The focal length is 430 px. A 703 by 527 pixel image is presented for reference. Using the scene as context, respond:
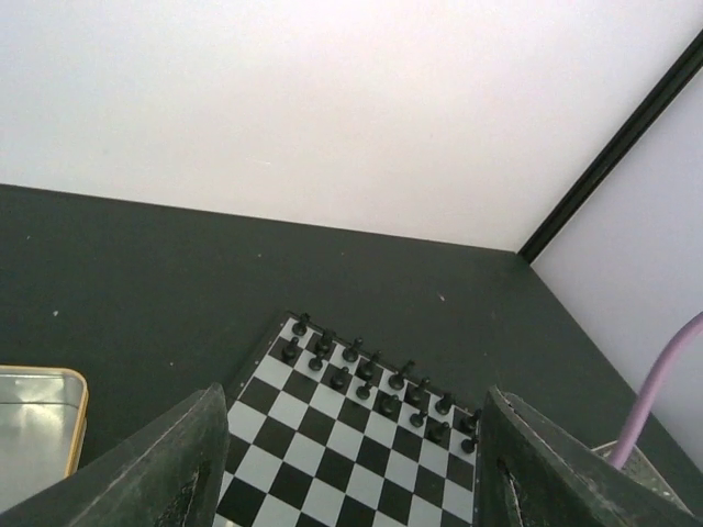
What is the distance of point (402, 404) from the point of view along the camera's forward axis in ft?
1.574

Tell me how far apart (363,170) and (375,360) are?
0.327 meters

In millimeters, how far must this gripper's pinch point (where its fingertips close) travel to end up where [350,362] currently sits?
407

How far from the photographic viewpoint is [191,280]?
1.677 feet

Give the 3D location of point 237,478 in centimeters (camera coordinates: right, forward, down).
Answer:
(-9.5, 35.4, 17.5)

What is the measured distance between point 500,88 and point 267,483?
2.027 feet

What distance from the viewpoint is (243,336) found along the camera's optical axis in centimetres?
48.1

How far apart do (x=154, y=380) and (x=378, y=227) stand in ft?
1.563

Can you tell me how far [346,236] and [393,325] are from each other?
7.47 inches

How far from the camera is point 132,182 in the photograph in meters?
0.575

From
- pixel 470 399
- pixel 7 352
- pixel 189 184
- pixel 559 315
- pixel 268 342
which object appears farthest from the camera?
pixel 559 315

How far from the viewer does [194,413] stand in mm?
78

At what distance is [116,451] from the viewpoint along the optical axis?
6.3cm

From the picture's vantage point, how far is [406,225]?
79.9cm

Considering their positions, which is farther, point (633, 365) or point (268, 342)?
point (633, 365)

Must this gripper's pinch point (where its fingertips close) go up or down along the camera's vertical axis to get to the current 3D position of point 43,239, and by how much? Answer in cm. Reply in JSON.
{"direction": "up", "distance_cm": 6.3}

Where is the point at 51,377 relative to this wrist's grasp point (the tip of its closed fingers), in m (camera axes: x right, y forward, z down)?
(-0.231, 0.228, 0.051)

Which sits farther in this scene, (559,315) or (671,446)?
(559,315)

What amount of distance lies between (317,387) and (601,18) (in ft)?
2.153

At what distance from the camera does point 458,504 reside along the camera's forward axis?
416 millimetres

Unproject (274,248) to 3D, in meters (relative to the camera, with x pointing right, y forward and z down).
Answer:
(-0.113, 0.616, -0.025)

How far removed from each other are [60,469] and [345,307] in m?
0.350

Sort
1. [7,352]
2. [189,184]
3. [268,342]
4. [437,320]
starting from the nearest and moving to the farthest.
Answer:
1. [7,352]
2. [268,342]
3. [189,184]
4. [437,320]

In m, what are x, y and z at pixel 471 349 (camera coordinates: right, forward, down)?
(0.173, 0.626, 0.121)

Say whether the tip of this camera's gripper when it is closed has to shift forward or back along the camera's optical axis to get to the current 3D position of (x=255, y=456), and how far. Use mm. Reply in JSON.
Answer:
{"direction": "forward", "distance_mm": 277}

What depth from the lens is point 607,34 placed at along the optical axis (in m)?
0.646

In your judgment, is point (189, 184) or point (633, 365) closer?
point (189, 184)
